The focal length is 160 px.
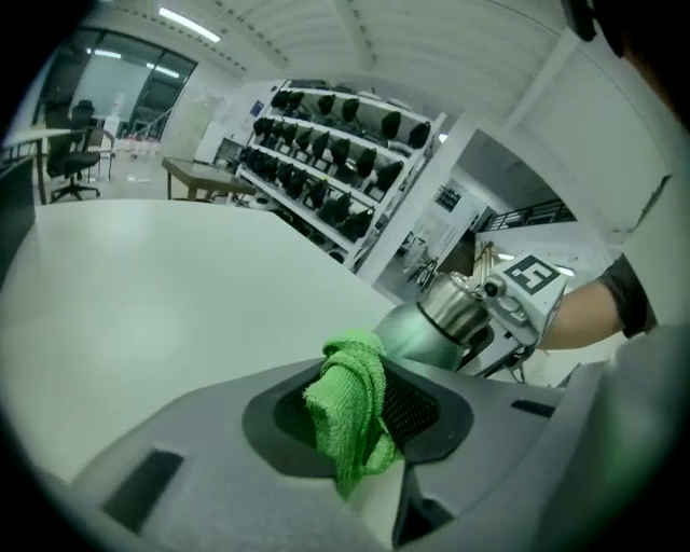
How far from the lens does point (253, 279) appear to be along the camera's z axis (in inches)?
7.91

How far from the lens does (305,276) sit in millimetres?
281

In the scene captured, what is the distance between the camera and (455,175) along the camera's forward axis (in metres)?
6.179

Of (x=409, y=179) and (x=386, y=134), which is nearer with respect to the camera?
(x=386, y=134)

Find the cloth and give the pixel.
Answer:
(350, 411)

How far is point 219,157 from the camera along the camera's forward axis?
9.511 feet

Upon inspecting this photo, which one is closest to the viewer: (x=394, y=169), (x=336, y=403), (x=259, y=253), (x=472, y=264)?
(x=336, y=403)

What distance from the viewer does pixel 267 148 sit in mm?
1536

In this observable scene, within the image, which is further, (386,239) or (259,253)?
(386,239)

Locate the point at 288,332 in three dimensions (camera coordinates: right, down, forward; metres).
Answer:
(-0.069, 0.064, 0.167)

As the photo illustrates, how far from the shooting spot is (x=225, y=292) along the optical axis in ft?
0.517

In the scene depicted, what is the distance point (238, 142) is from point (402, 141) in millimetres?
4482

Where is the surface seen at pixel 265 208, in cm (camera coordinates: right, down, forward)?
(-107.4, -82.8, 182.7)

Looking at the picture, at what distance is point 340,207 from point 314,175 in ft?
1.469

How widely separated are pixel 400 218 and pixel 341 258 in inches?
29.57

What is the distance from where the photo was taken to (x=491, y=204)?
19.684 ft

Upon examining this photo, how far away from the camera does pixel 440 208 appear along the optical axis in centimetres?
611.9

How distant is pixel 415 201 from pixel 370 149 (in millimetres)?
711
